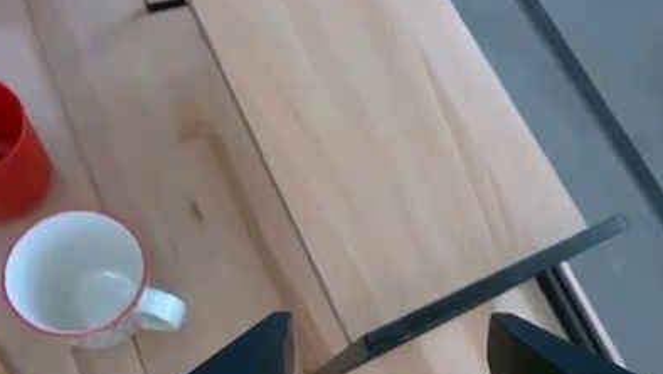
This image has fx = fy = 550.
1. The gripper must shift which way to line up with the handle seen at (160, 310), left or right?
left
2. Estimate the distance between the camera and the white red-rimmed ceramic mug. In cm, please.
43.2
3. left or right of the jaws: the white red-rimmed ceramic mug
left
4. What's the distance to the handle seen at (160, 310) from the camera position? In cm, please.
36.0
